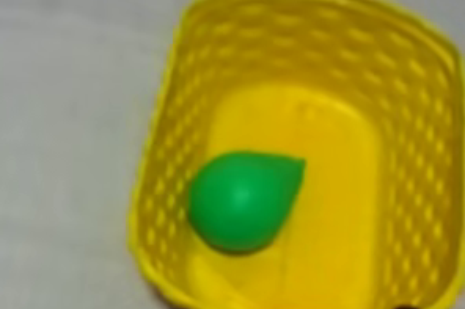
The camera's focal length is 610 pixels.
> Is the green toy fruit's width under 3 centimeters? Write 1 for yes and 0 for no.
0
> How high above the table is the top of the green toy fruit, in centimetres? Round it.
5
